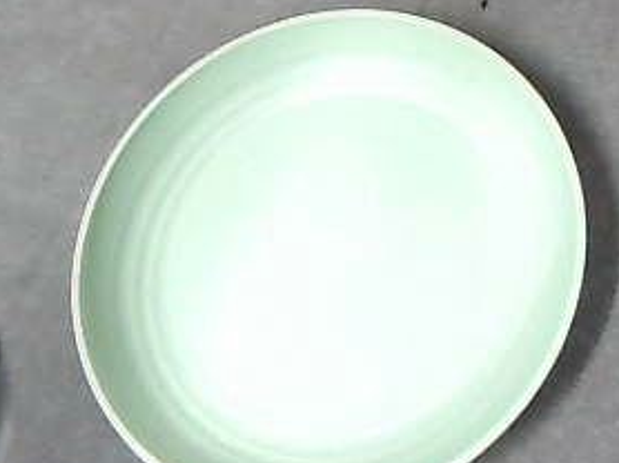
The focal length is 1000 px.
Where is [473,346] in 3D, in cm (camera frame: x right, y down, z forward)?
(5.9, 4.2, 36.5)

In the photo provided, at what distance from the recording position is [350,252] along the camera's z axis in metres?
0.392

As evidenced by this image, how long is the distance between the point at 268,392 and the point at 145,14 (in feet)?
0.635

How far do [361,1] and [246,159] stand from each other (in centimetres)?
8.9

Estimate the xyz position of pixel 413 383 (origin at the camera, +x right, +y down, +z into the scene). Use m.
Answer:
(0.038, 0.055, 0.367)

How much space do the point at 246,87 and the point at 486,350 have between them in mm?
146

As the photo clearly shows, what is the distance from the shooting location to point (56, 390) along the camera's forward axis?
0.413 metres

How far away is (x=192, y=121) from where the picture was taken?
1.354 ft

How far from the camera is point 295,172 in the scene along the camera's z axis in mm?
409

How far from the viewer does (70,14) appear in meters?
0.483

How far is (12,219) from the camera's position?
0.450 metres

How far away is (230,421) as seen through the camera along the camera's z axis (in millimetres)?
380

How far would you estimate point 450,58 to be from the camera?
15.38 inches

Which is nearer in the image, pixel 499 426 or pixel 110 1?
pixel 499 426

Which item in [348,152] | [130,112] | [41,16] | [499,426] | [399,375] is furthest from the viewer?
[41,16]

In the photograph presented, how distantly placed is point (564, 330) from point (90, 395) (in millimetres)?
189

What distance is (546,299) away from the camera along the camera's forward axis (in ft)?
1.153

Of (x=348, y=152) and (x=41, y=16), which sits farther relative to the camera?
(x=41, y=16)

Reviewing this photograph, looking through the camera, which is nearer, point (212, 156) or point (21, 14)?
point (212, 156)

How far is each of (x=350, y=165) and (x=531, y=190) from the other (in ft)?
0.244

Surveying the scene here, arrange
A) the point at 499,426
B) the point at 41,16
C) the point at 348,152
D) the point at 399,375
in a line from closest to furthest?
1. the point at 499,426
2. the point at 399,375
3. the point at 348,152
4. the point at 41,16

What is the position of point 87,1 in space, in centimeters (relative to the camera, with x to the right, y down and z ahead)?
(-10.6, -11.1, 48.2)

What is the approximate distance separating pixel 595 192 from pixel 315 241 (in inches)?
4.32
